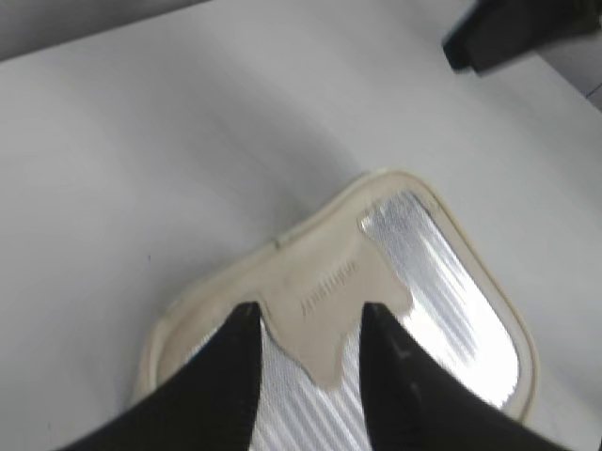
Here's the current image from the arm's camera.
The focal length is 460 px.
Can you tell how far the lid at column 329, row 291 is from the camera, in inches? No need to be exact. 8
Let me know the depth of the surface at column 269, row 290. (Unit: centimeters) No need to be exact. 20
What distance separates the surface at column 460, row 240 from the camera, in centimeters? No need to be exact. 26
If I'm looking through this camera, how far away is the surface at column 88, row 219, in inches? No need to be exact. 13
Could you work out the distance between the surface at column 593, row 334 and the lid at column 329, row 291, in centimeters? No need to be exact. 39
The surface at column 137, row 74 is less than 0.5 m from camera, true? Yes.
